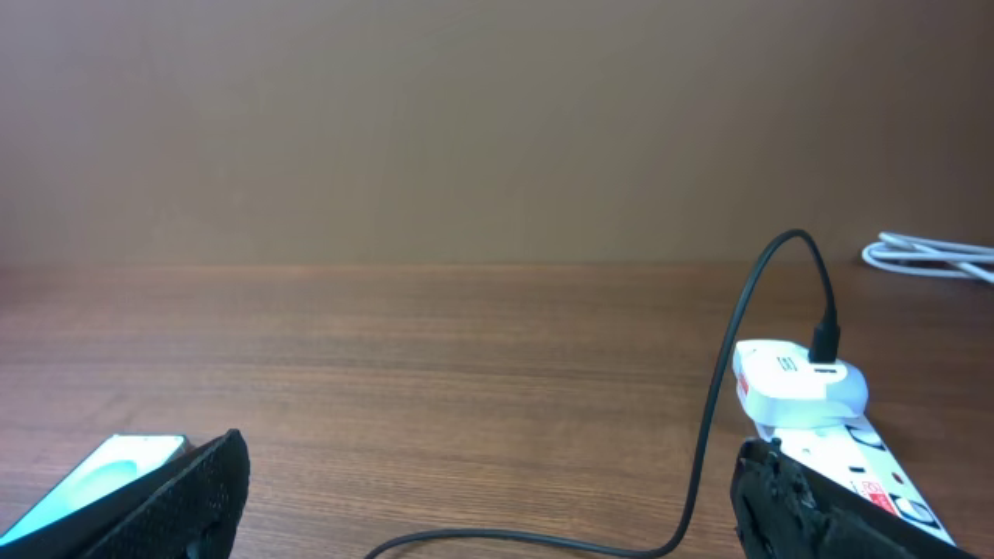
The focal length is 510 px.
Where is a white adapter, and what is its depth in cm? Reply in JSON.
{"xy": [799, 395], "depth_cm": 30.1}
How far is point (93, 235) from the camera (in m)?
0.73
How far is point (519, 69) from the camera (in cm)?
54.3
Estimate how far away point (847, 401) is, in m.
0.30
